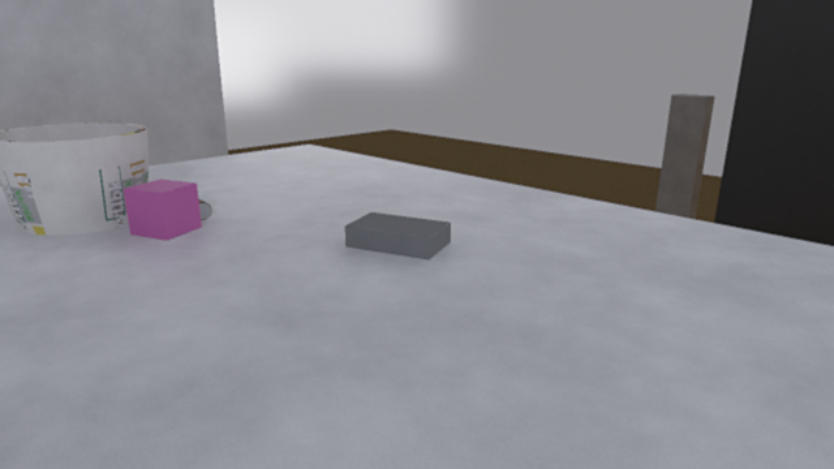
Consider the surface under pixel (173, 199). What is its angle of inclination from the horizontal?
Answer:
Approximately 90°.
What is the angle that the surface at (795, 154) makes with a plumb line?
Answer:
Approximately 0°.
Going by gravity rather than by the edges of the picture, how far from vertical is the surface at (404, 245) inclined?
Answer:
Approximately 0°.
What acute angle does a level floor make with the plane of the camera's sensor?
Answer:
Approximately 72°.
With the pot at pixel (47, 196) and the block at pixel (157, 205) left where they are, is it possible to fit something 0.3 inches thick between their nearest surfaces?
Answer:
Yes.
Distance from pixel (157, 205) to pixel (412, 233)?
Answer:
Approximately 7.1 inches.
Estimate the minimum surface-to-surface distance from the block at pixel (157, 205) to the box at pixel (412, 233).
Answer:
Approximately 4.8 inches.
